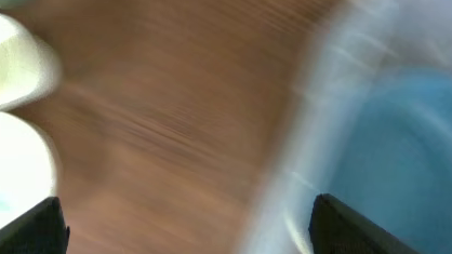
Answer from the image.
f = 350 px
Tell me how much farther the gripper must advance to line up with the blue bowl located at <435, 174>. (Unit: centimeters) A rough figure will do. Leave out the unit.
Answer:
19
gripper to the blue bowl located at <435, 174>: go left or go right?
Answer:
right
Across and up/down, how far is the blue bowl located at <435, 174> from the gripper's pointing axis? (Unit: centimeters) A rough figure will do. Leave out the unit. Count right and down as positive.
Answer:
(23, 14)
